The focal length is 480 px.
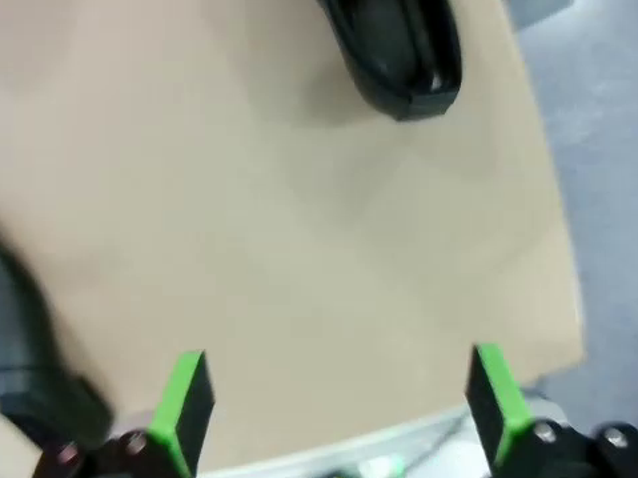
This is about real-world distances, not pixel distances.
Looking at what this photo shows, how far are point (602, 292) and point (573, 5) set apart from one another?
93.1 cm

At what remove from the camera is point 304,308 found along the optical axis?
411mm

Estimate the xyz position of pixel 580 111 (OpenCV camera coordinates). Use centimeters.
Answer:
(73.2, -35.4, 119.0)

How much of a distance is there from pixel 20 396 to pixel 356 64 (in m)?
0.38

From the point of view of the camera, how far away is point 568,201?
130.2cm

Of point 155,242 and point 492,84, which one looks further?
point 155,242

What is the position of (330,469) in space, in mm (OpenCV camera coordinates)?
(17, 358, 695)

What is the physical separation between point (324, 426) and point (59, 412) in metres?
0.26

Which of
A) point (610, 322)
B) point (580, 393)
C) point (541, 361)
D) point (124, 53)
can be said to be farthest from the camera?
point (580, 393)

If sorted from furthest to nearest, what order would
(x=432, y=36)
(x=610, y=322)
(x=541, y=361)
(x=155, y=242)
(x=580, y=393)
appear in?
(x=580, y=393) → (x=610, y=322) → (x=541, y=361) → (x=155, y=242) → (x=432, y=36)

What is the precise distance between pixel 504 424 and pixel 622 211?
4.996ft

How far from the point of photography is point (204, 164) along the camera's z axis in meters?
0.36

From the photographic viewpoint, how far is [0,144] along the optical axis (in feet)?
1.15

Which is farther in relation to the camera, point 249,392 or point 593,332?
point 593,332

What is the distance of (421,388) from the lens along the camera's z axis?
450 mm

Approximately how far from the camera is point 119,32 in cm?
31.7

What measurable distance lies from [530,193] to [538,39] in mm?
979

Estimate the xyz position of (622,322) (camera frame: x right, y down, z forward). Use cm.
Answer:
(108.8, 31.3, 148.9)

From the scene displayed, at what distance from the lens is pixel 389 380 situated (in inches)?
17.54

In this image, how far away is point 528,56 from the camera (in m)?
1.13

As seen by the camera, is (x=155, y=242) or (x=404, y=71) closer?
(x=404, y=71)

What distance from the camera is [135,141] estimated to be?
1.155 ft

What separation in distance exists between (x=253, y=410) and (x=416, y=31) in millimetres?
378
